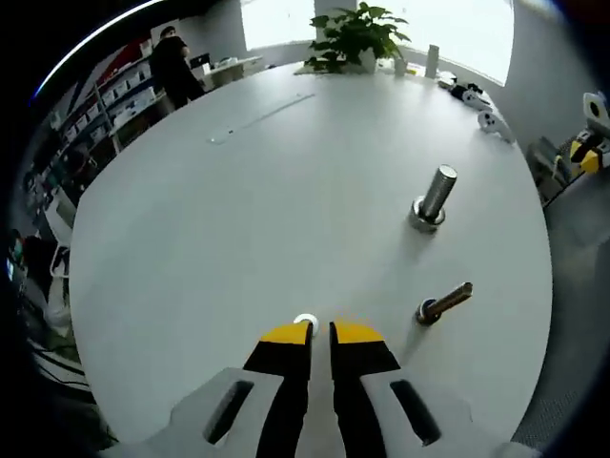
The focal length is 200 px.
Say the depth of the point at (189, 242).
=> About 19.1 cm.
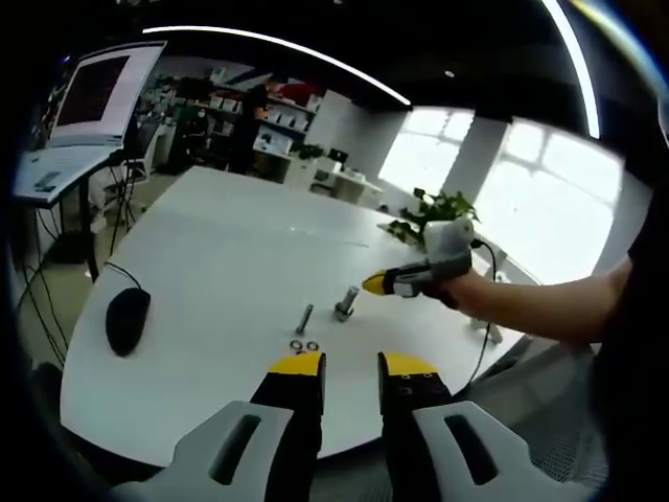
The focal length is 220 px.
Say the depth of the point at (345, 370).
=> About 29.8 cm.
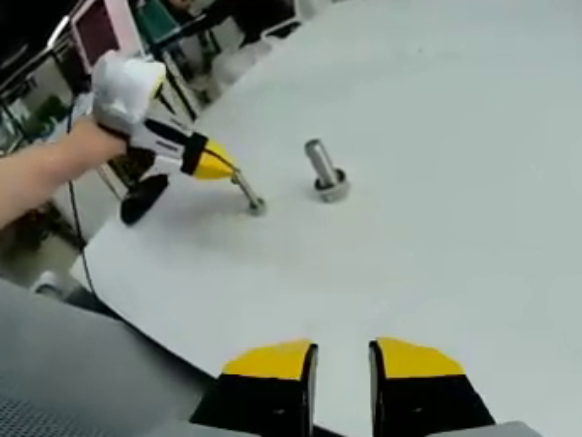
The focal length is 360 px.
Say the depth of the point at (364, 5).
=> About 95.7 cm.
